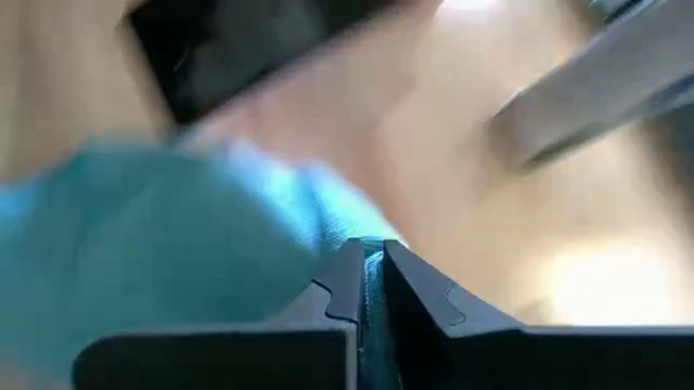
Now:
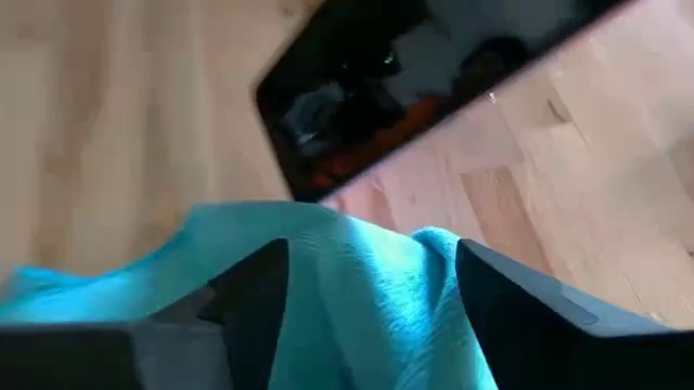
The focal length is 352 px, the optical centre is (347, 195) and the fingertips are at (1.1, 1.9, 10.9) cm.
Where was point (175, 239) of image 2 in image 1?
[65, 169]
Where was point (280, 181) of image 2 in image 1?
[161, 113]
